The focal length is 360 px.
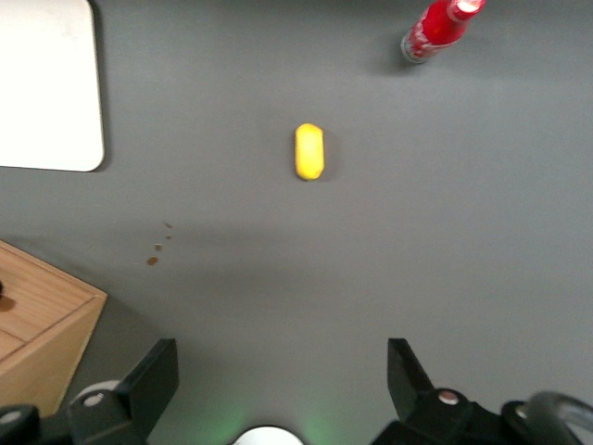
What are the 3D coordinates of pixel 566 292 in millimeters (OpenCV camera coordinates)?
(449, 117, 597)

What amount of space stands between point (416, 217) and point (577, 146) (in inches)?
10.27

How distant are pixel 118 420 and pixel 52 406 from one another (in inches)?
30.05

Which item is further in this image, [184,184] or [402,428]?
[184,184]

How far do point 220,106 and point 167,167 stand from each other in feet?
0.43

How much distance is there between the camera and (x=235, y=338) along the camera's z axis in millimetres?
642

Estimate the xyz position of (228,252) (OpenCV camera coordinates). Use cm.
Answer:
(-12.2, 5.0, 60.2)

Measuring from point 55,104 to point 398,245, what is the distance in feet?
1.93

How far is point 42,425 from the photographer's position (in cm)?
9.4

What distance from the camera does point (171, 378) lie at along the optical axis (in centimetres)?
13.9

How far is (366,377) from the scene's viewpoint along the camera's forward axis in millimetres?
651

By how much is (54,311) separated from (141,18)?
457mm

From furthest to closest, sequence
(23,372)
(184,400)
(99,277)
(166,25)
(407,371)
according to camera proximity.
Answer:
(184,400) > (99,277) > (166,25) > (23,372) > (407,371)

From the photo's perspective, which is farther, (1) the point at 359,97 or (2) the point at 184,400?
(2) the point at 184,400

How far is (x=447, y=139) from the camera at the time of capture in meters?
0.54

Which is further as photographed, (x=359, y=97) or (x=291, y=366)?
(x=291, y=366)

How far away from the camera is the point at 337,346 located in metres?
0.64

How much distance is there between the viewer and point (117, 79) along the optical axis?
541 mm

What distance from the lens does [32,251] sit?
61.7 centimetres

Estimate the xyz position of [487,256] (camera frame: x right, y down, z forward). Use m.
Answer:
(0.308, 0.055, 0.585)

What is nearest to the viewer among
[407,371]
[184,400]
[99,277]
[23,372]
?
[407,371]

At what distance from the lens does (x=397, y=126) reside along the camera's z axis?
541mm

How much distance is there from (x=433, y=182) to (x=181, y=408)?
62.2cm
